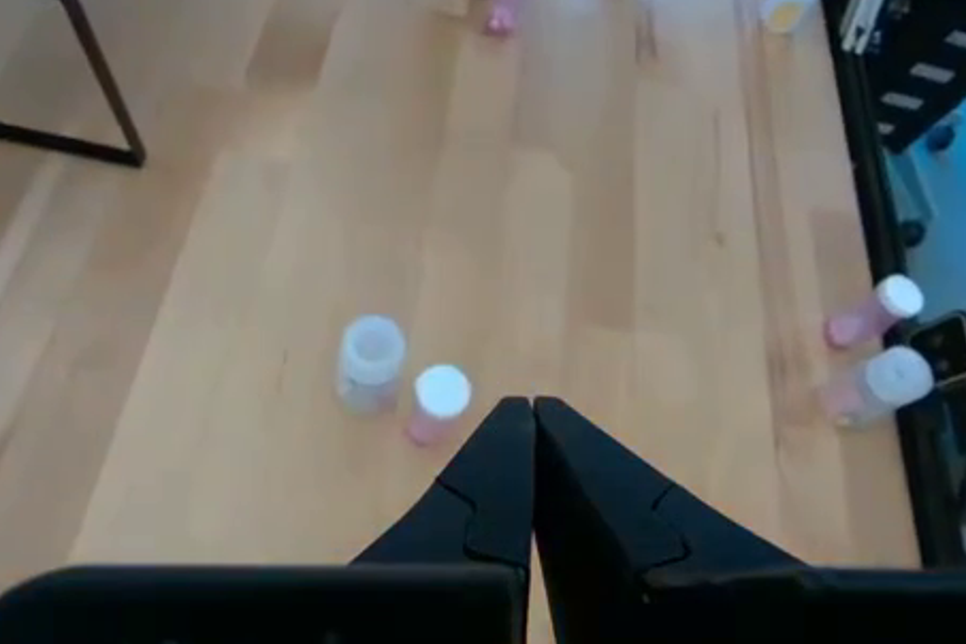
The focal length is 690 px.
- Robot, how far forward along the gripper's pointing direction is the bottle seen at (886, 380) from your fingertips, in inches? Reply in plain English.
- The forward offset of the bottle seen at (886, 380) from the gripper's fingertips along the gripper's pointing direction is 10.5 in.
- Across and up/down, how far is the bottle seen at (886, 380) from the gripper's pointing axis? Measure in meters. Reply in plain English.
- The in-plane displacement from the gripper axis to the bottle seen at (886, 380) amounts to 0.234 m to the right and 0.120 m down.
